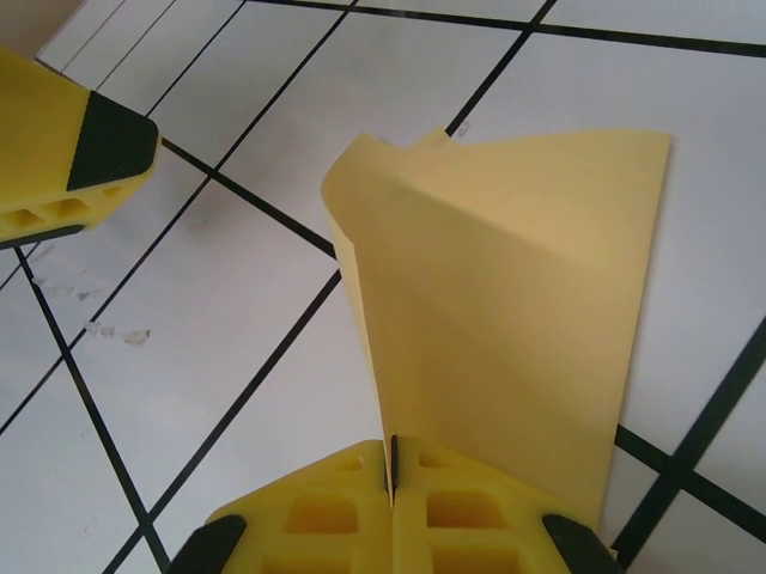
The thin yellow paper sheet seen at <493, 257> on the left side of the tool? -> no
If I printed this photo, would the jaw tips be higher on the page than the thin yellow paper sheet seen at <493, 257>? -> no
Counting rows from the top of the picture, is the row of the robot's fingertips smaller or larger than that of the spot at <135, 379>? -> larger
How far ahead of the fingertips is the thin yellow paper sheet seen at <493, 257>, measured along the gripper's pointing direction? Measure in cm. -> 4.7 cm
